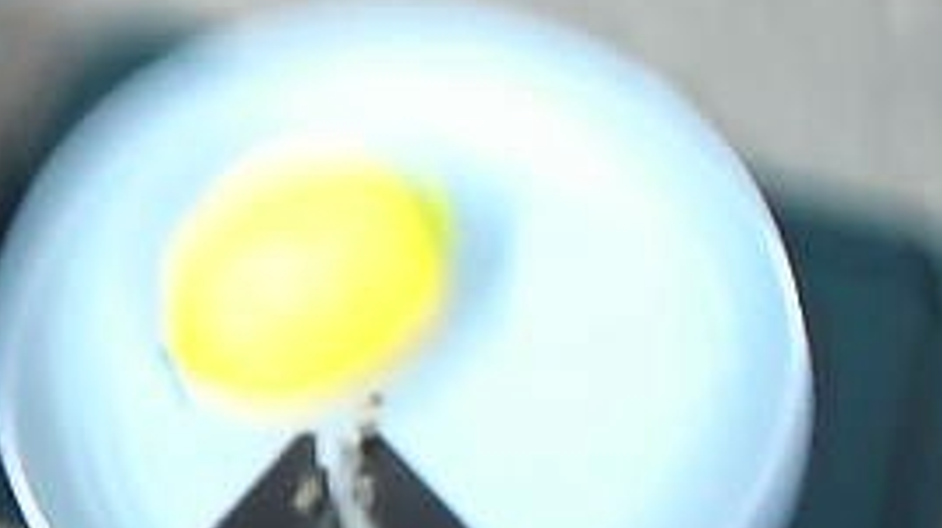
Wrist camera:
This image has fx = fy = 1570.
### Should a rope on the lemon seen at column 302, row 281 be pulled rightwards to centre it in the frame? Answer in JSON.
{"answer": "yes"}

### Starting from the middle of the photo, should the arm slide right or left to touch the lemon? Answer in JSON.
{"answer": "left"}

